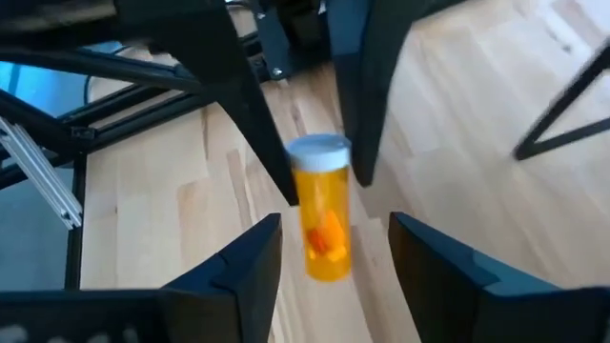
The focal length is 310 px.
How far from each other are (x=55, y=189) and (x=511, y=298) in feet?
1.621

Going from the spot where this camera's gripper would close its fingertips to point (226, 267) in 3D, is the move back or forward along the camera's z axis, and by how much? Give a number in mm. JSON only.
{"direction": "back", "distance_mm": 42}

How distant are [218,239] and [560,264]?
32.5 cm

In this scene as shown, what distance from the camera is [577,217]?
0.879 feet

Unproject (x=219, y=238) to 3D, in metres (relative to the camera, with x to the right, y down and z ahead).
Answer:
(-0.102, 0.074, 0.344)

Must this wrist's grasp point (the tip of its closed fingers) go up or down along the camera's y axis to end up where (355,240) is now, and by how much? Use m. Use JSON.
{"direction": "down", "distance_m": 0.050}

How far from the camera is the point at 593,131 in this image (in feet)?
0.953

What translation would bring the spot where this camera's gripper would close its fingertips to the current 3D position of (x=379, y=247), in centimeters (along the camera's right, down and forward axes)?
(5.6, 5.4, 19.0)

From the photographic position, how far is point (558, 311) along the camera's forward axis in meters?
0.042

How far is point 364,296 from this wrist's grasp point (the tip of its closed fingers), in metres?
0.206

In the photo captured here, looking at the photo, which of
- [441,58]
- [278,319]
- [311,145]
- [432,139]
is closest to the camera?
[311,145]

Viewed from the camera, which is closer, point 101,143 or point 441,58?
point 441,58

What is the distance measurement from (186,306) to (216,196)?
339 millimetres

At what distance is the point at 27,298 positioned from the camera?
0.115 feet

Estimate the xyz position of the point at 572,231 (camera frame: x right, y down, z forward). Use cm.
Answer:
(22.7, 5.1, 26.5)

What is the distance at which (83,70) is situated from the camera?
12.74 inches

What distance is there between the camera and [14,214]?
0.437m

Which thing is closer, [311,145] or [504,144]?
[311,145]

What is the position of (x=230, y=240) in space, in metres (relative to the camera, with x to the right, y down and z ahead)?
(-0.089, 0.075, 0.340)

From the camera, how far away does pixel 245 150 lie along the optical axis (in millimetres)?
380

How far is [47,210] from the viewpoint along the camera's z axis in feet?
1.392

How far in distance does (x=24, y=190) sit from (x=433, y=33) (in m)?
0.610

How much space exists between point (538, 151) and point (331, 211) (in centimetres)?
28.0

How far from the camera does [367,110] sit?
0.102 meters

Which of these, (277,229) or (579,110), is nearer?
(277,229)

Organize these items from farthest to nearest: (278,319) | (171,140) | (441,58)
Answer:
(171,140)
(441,58)
(278,319)

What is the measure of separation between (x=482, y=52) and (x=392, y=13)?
12.93 inches
